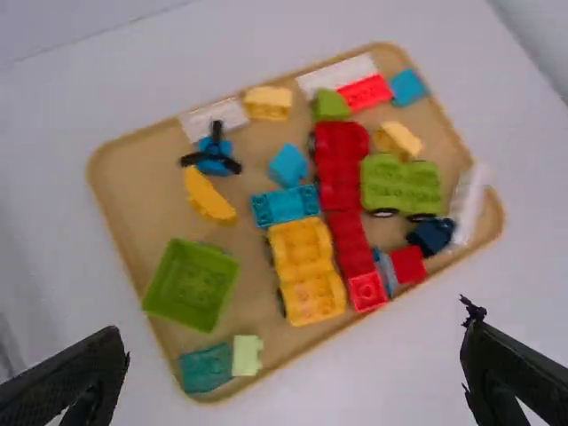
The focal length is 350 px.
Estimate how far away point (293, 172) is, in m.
0.339
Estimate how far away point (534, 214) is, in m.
0.402
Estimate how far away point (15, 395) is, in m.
0.060
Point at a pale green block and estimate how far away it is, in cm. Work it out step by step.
Position in the image: (247, 346)
Edge pixels: (246, 375), (248, 335)
Span in pixels = √((248 - 246)² + (375 - 335)²) = 40 px
True span ≈ 3.2 cm
Distance = focal length × true span / span in pixels = 350 × 3.2 / 40 = 28.0 cm
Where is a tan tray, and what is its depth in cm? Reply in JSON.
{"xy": [133, 172], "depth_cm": 34.2}
